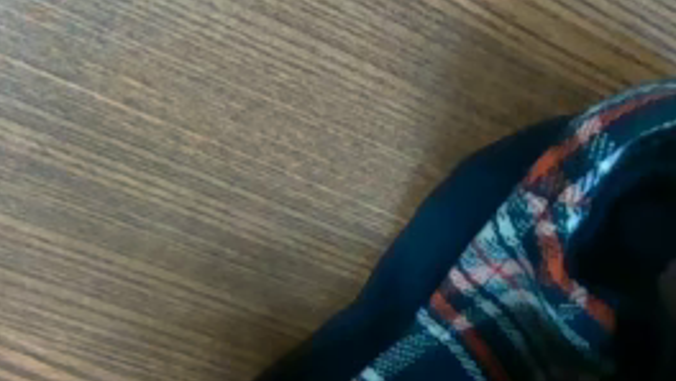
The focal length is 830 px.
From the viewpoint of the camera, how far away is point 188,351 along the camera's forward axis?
0.21 meters

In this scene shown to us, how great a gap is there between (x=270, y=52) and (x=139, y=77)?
2.9 centimetres

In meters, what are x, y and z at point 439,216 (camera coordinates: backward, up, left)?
(-0.196, -0.006, -0.024)

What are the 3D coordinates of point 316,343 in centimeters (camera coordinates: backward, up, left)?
(-20.9, -3.8, 0.5)

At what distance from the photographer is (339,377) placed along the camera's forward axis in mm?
200

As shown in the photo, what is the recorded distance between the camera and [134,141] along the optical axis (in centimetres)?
19.2

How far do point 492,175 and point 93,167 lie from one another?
0.09 metres

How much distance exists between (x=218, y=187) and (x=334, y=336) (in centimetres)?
4.6

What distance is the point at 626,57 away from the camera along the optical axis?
0.644ft

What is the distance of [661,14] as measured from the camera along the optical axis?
19.3 centimetres

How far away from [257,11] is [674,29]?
10.0 centimetres

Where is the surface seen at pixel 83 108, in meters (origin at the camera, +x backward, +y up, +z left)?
(-0.188, 0.018, 0.056)

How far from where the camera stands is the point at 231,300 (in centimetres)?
20.8

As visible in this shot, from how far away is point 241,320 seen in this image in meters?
0.21

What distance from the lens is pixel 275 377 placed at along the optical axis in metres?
0.21

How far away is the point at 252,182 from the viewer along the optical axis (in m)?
0.20

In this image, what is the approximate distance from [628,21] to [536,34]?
0.076 ft

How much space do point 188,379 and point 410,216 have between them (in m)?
0.07
